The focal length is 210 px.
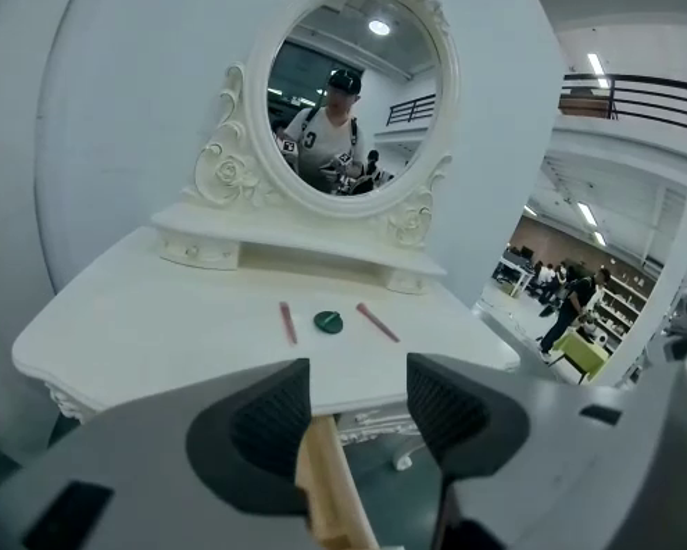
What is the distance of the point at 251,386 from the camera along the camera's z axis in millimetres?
70

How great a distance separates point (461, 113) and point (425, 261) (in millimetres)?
483

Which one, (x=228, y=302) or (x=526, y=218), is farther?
(x=526, y=218)

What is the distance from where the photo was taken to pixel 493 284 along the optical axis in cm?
449.4

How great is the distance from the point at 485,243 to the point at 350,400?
2.853ft

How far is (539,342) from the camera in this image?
2.650 meters

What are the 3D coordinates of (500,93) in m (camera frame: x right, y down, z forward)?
(0.546, -0.624, 0.461)

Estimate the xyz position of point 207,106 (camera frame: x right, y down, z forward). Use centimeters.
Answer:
(-32.9, -38.6, 35.6)

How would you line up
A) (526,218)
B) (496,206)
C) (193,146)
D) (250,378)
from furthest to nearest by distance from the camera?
(526,218)
(496,206)
(193,146)
(250,378)

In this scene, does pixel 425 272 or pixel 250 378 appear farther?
pixel 425 272

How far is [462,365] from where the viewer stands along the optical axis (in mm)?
71

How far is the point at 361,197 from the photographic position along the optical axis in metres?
0.543

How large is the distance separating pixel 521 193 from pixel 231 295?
1156mm

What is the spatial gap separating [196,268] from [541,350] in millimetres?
4137

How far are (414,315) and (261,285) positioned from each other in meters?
0.360

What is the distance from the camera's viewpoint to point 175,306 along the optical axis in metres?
0.295

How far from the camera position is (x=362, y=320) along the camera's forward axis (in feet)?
1.402

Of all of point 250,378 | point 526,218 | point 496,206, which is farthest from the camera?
point 526,218

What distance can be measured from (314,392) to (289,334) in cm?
10.8

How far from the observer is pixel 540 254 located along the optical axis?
4041 millimetres

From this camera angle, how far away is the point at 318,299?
447 millimetres

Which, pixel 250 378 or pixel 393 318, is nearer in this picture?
pixel 250 378

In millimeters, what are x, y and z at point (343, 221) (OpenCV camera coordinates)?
(-1, -144, 553)
